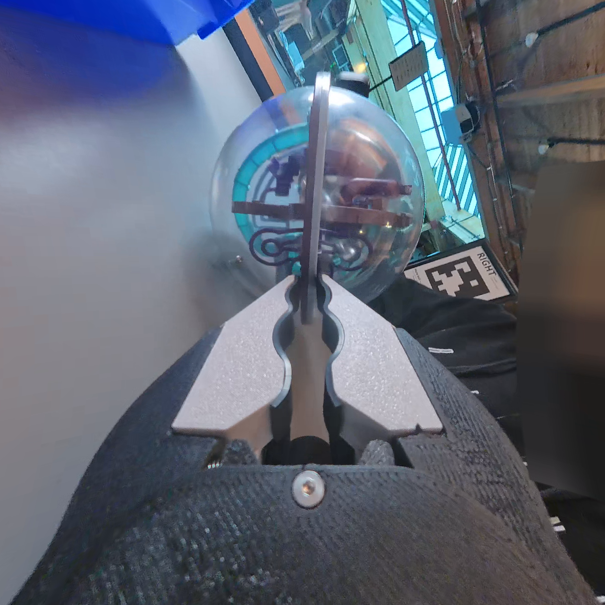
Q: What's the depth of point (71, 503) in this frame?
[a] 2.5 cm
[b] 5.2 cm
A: b
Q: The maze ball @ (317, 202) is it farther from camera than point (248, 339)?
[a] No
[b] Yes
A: b
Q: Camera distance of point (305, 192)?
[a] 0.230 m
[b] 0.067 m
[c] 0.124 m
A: c
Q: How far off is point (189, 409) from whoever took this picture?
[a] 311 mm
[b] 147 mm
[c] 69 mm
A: c
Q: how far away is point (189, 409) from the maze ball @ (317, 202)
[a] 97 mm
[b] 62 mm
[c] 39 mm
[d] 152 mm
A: a
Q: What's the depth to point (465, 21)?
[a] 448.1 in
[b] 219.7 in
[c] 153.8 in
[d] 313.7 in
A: c
